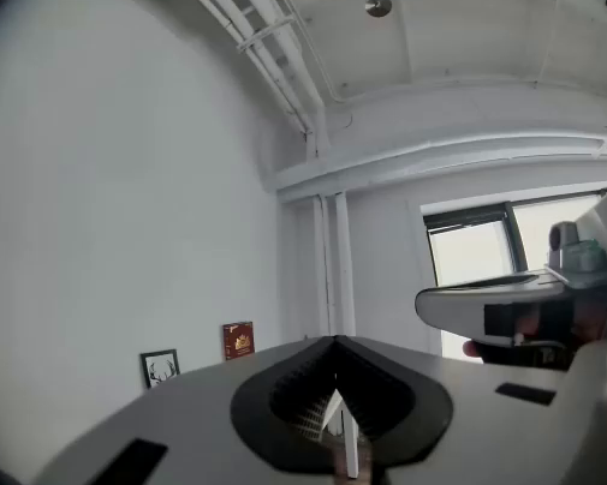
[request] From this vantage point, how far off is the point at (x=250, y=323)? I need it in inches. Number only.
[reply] 41.8
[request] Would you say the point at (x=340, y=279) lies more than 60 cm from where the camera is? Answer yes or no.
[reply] Yes
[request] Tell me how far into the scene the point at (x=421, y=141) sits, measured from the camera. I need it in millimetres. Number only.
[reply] 963
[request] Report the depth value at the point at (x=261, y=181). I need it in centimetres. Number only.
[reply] 138.9
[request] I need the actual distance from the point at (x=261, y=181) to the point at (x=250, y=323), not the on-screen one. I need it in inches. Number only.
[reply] 40.4
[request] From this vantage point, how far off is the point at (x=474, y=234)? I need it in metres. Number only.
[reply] 1.281
